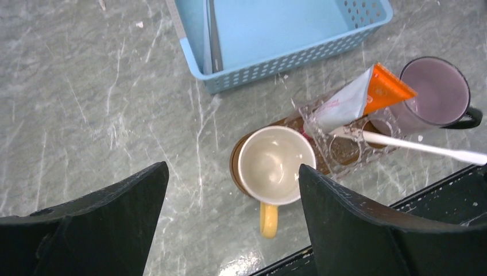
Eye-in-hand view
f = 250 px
(1) Which side of the fingers is the tray located at (279,34) on, and how far over? Report lengths in centimeters.
Solution: My estimate is 6.6 centimetres to the right.
(2) Forward distance along the gripper's axis, fingertips to the purple mug located at (439,108)? Report lengths in centimeters.
Solution: About 16.5 centimetres along the axis.
(3) Moving forward 50 centimetres along where it's aimed, does the hand stay short of the tray located at (279,34)? Write 1 for yes and 0 for no.
Solution: 0
(4) Tell me the sideways offset of the purple mug located at (439,108) relative to the end effector. Report lengths in centimeters.
Solution: 27.1 centimetres to the right to line up with the purple mug located at (439,108).
(5) Still short of the yellow mug located at (276,150) after the jaws advance 20 centimetres straight ahead? Write 1 for yes and 0 for no.
Solution: 0
(6) Align with the yellow mug located at (276,150): left or right?
Solution: I'd say right.
